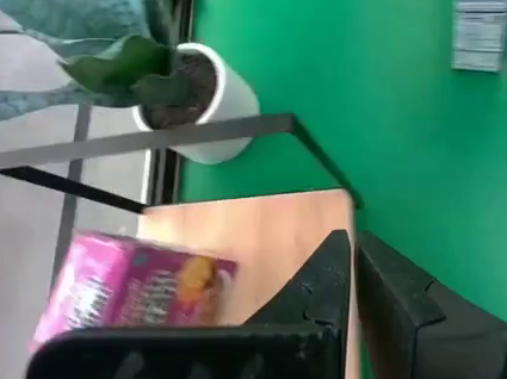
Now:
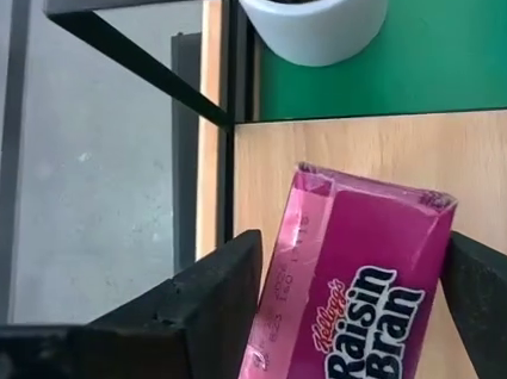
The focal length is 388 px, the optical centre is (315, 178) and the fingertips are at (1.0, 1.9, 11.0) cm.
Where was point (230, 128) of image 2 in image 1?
[139, 210]
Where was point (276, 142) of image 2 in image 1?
[166, 217]
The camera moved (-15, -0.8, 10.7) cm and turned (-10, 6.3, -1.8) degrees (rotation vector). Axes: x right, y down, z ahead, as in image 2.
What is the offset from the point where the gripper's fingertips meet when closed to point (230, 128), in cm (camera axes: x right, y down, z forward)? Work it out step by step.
Match in image 1: (139, 210)
Lens distortion: small
Without the rotation = (139, 210) rotated by (10, -6.3, 1.8) degrees = (84, 135)
Disparity in x = 84 - 230 = -146 px
Pixels from centre = 84 - 315 = -231 px
Depth = (focal length * move right - pixels from centre * move ahead) / disparity = (388 * (-15) - (-231) * 10.7) / (-146) = (-5820 - (-2471.7)) / (-146) = -3348.3 / (-146) = 22.9 cm
Right of the camera = (x - centre x) * depth / focal length = (230 - 315) * 22.9 / 388 = -5.0 cm
Down from the camera = (y - centre y) * depth / focal length = (128 - 178) * 22.9 / 388 = -3.0 cm
Offset = (right, down, depth) - fingertips = (-5.0, -3.0, 22.9) - (1.0, 1.9, 11.0) = (-6.0, -4.9, 11.9) cm
Between the fingers? no
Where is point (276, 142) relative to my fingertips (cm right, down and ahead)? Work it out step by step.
Match in image 1: (166, 217)
Lens distortion: small
Without the rotation = (166, 217) rotated by (10, -6.3, 1.8) degrees = (115, 144)
Disparity in x = 115 - 276 = -161 px
Pixels from centre = 115 - 315 = -200 px
Depth = (focal length * move right - pixels from centre * move ahead) / disparity = (388 * (-15) - (-200) * 10.7) / (-161) = (-5820 - (-2140)) / (-161) = -3680 / (-161) = 22.9 cm
Right of the camera = (x - centre x) * depth / focal length = (276 - 315) * 22.9 / 388 = -2.3 cm
Down from the camera = (y - centre y) * depth / focal length = (142 - 178) * 22.9 / 388 = -2.1 cm
Offset = (right, down, depth) - fingertips = (-2.3, -2.1, 22.9) - (1.0, 1.9, 11.0) = (-3.3, -4.0, 11.9) cm
Between the fingers? no
